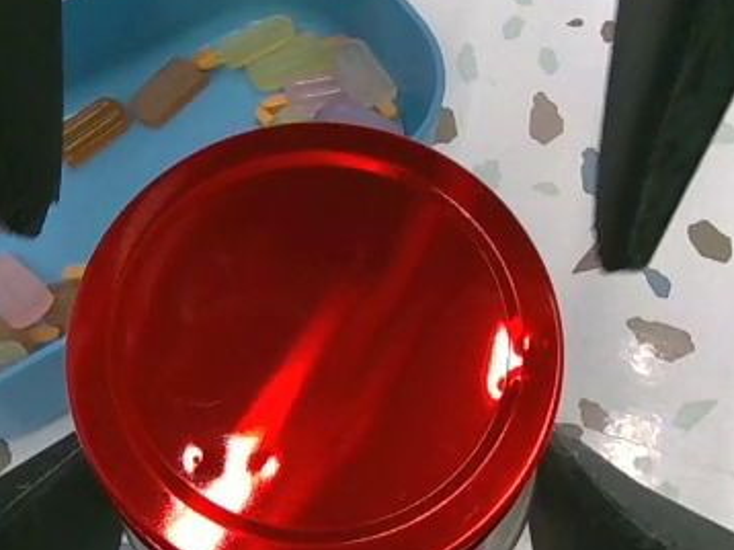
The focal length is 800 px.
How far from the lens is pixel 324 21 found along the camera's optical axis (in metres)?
0.278

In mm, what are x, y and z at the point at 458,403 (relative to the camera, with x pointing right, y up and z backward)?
(11, -15, -95)

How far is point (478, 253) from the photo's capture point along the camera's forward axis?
0.104 m

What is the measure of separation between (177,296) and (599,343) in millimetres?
170

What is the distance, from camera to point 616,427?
230 millimetres

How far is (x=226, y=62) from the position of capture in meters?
0.274

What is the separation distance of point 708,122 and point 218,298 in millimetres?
61

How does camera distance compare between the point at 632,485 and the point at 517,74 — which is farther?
the point at 517,74

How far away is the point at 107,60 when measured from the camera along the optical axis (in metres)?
0.265

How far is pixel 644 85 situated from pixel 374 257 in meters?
0.038

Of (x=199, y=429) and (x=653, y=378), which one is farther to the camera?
(x=653, y=378)

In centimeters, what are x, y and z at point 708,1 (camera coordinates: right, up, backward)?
(3.2, 2.6, -7.6)

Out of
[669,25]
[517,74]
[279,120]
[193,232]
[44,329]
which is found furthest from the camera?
[517,74]

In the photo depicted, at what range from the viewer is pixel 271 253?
0.104m

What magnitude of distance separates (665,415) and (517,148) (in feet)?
0.325

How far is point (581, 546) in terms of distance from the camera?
0.351 ft

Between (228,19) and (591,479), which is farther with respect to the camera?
(228,19)

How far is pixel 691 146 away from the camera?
88 millimetres

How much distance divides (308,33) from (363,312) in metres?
0.198

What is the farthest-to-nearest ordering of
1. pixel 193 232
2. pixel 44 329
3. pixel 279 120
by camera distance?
pixel 279 120 → pixel 44 329 → pixel 193 232

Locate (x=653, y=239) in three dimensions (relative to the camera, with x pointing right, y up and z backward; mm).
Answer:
(35, 4, -98)

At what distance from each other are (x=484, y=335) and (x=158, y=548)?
0.046 m

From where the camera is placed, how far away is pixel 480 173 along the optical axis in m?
0.266
